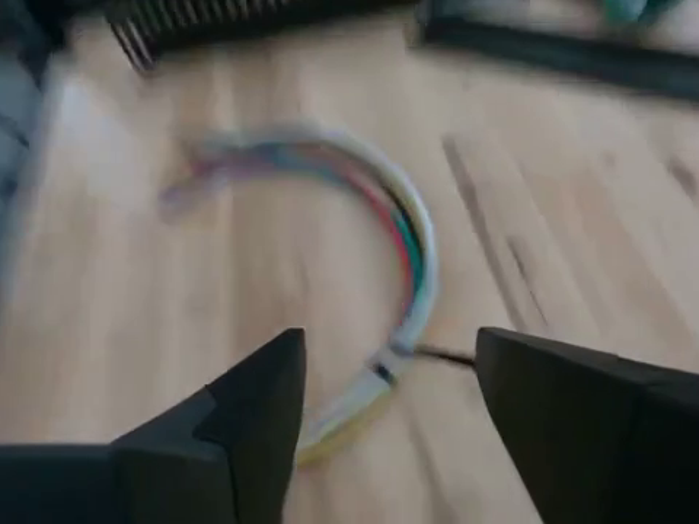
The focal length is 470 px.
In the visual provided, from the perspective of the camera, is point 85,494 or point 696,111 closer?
point 85,494

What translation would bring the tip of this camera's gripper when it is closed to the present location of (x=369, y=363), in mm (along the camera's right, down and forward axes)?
(2, 41, 171)

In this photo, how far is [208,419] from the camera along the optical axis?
0.07m

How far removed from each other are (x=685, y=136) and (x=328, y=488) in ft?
1.05

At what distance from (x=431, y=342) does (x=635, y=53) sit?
28.1 centimetres

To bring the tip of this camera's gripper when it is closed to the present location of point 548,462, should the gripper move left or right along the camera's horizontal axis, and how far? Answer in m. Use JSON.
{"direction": "right", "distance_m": 0.022}

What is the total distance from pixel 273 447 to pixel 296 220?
0.27 metres

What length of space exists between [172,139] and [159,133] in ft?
0.06

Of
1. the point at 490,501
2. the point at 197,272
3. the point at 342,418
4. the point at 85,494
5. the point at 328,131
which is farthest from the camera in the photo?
the point at 328,131

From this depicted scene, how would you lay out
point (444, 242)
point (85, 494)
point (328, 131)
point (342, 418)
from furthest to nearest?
1. point (328, 131)
2. point (444, 242)
3. point (342, 418)
4. point (85, 494)

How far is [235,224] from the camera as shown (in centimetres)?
35.3

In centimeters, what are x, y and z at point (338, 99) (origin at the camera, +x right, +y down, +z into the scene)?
(-0.9, -13.8, 40.1)

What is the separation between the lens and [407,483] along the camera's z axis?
24.3cm

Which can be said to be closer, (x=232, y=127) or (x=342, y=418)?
(x=342, y=418)

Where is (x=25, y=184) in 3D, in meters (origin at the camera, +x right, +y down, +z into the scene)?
(-0.296, -0.071, 0.424)

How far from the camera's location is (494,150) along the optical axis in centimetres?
34.2

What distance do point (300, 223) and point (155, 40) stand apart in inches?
10.86

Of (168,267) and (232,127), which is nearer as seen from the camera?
(168,267)

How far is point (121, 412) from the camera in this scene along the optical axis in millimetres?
294

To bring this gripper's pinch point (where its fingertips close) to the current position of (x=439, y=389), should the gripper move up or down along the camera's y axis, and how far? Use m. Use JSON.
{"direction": "down", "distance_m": 0.052}

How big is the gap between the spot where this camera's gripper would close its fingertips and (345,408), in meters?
0.17

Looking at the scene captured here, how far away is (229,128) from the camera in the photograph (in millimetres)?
410

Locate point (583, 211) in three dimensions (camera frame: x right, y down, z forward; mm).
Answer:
(150, -32, 302)

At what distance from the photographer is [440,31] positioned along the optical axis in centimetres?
41.4

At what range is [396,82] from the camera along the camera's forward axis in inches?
15.69

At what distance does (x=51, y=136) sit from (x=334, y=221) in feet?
1.04

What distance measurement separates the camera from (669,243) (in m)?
0.28
